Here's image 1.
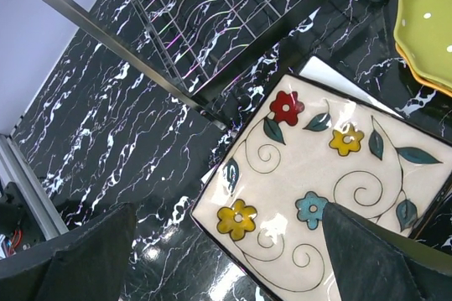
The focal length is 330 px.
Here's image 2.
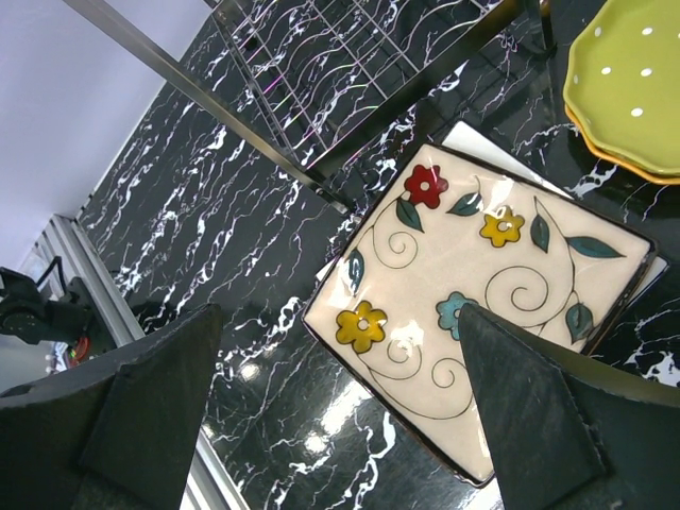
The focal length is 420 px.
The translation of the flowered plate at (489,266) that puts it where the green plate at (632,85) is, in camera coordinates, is 11.7 cm to the right, 14.6 cm up and 0.2 cm back.
